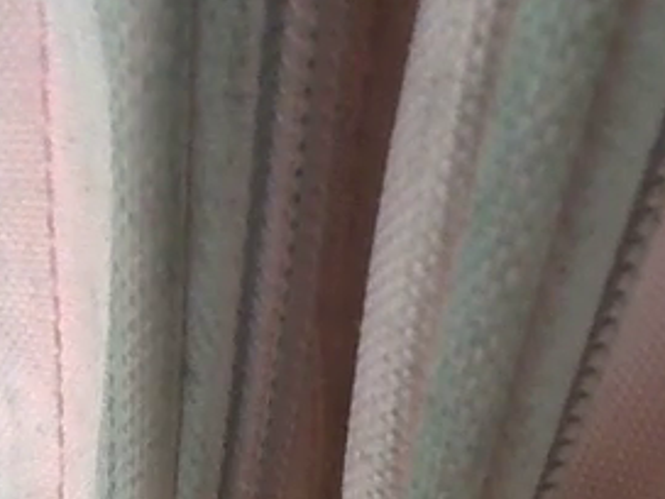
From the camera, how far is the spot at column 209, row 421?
7.1 cm.
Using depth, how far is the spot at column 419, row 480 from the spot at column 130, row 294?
2.4 cm.
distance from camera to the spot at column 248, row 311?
6.9 cm.
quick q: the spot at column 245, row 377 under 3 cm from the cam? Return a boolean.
False
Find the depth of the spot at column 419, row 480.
6.0 cm.
